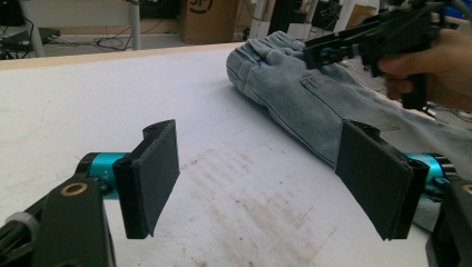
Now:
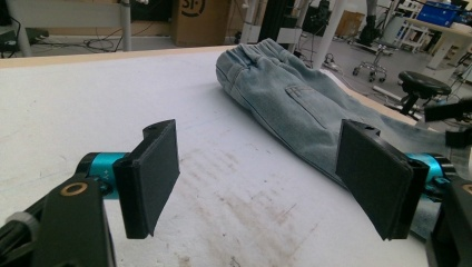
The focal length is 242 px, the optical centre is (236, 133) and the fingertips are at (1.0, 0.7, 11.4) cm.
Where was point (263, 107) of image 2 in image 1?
[277, 104]
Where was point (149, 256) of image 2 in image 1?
[166, 260]
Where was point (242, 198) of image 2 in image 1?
[258, 200]
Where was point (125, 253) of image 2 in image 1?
[142, 257]
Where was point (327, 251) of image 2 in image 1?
[348, 256]
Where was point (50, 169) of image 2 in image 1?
[66, 171]
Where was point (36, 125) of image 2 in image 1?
[51, 125]
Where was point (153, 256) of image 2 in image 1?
[169, 260]
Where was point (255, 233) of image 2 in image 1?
[272, 236]
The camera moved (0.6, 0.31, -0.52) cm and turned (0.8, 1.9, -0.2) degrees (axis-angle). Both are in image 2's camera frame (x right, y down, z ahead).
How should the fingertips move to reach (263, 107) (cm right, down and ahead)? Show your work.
Match in image 1: (277, 104)
Lens distortion: small
With the camera's turn undone = (277, 104) rotated by (-0.8, -1.9, 0.2) degrees = (269, 108)
Shift in x = 269 - 263 = 6 px, too small to triangulate
Depth ≈ 29.2 cm
Right of the camera = (x - centre x) · depth / focal length = (263 - 236) · 29.2 / 242 = 3.3 cm
Down from the camera = (y - centre y) · depth / focal length = (107 - 133) · 29.2 / 242 = -3.1 cm
From the fingertips = (right, down, depth) - fingertips = (3.3, -3.1, 29.2) - (1.0, 0.7, 11.4) = (2.3, -3.8, 17.8) cm
Would closing now pinch that exact spot? no
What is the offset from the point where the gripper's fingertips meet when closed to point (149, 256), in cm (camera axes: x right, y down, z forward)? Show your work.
Match in image 1: (166, 260)
Lens distortion: small
With the camera's turn undone = (166, 260) rotated by (-0.8, -1.9, 0.2) degrees = (156, 265)
Shift in y = 265 - 256 = 9 px, too small to triangulate
Depth ≈ 14.8 cm
Right of the camera = (x - centre x) · depth / focal length = (149 - 236) · 14.8 / 242 = -5.3 cm
Down from the camera = (y - centre y) · depth / focal length = (256 - 133) · 14.8 / 242 = 7.5 cm
From the fingertips = (right, down, depth) - fingertips = (-5.3, 7.5, 14.8) - (1.0, 0.7, 11.4) = (-6.3, 6.8, 3.4) cm
Would closing now pinch that exact spot? no
